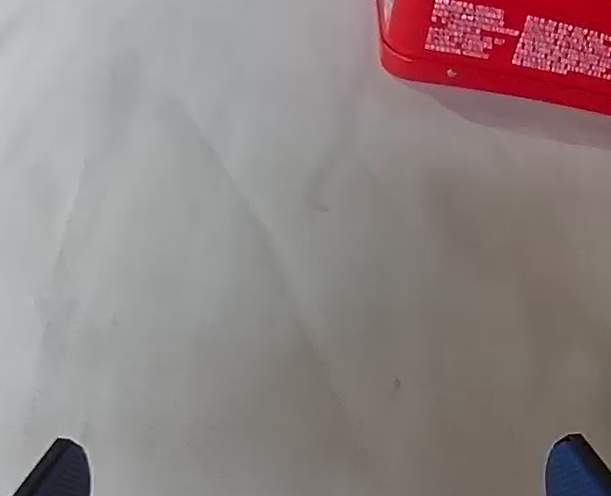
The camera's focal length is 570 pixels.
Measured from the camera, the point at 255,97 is twenty-five centimetres away.
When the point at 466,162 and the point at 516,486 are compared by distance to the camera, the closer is the point at 516,486.
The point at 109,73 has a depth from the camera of twenty-six centimetres.
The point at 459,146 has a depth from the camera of twenty-four centimetres.
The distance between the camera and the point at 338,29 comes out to twenty-nine centimetres.
